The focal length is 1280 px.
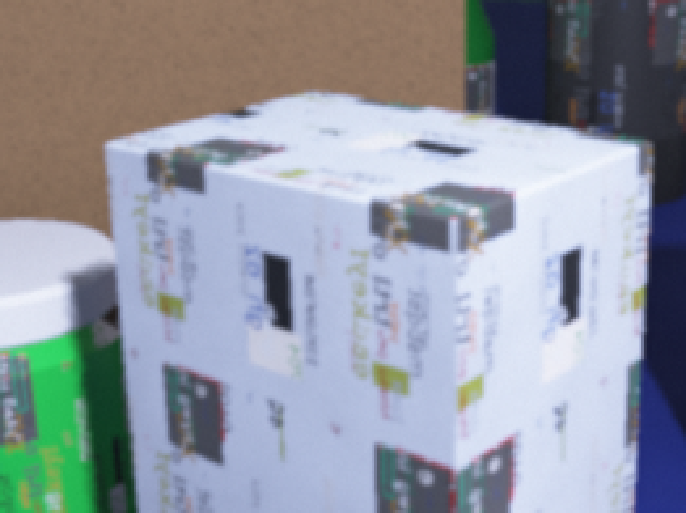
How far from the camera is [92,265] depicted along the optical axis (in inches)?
14.07

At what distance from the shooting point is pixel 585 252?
244mm

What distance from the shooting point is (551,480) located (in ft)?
0.824

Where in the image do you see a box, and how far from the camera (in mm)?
(386,469), 237 mm

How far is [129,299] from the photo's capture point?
27.7 centimetres

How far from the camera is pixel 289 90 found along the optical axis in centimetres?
41.7

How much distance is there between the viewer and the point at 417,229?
0.216m

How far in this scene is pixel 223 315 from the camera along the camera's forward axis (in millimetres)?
257

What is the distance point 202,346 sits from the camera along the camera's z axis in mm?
264
